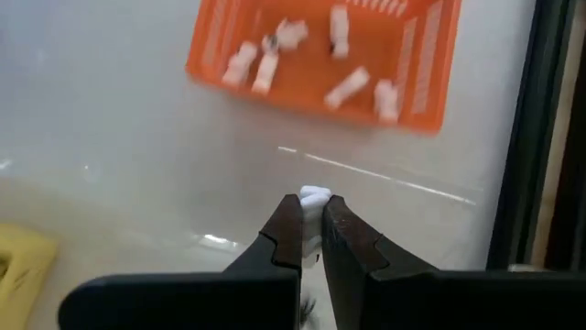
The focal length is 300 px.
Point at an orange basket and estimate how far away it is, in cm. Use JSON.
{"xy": [401, 44], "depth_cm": 23.0}
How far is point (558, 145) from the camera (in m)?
0.243
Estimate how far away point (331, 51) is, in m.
0.225
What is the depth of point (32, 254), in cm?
16.7
